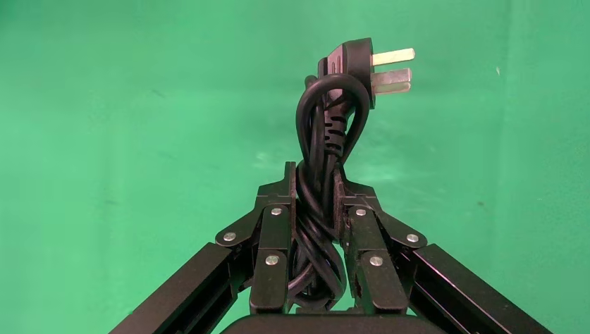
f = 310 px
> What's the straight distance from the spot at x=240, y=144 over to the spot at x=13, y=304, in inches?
11.7 inches
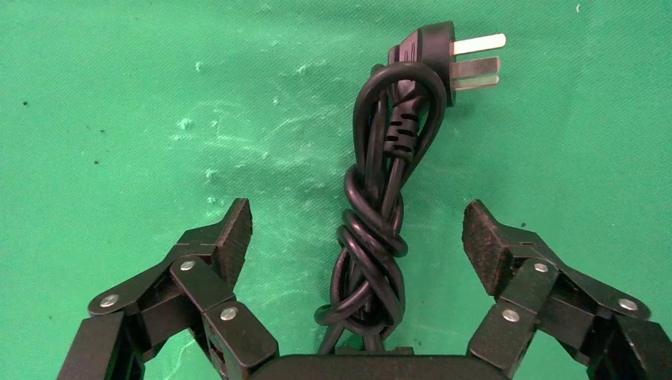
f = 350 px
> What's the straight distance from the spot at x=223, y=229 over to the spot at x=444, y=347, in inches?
5.7 inches
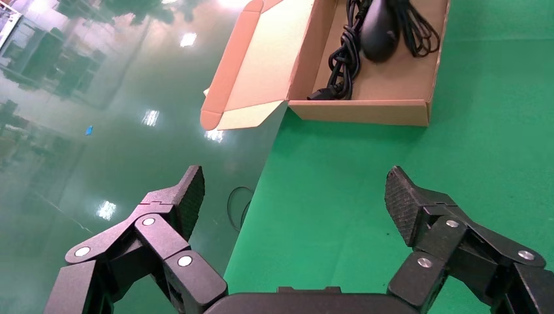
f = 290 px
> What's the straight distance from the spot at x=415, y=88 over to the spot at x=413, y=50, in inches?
2.2 inches
